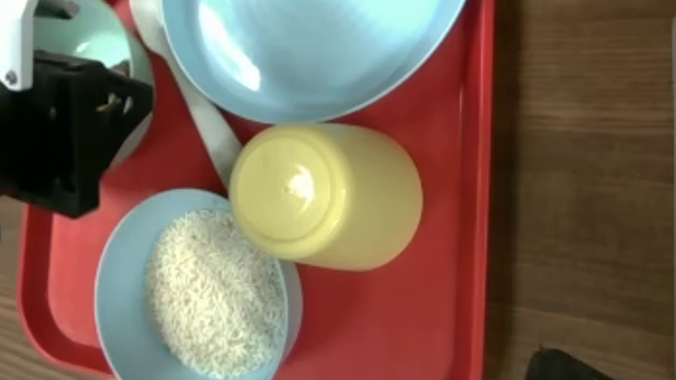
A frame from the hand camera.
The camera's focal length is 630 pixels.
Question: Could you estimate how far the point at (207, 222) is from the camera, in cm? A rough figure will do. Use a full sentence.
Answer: In this image, the depth of the point at (207, 222) is roughly 35 cm.

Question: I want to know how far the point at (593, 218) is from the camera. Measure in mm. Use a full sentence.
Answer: From where the picture was taken, the point at (593, 218) is about 302 mm away.

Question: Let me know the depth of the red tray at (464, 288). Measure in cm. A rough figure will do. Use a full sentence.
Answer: From the lens, the red tray at (464, 288) is about 31 cm away.

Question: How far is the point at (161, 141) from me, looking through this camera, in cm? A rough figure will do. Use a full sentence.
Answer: The distance between the lens and the point at (161, 141) is 38 cm.

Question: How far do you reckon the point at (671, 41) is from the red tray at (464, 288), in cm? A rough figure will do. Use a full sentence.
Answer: distance from the point at (671, 41) to the red tray at (464, 288) is roughly 14 cm

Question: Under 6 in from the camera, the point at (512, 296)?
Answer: No

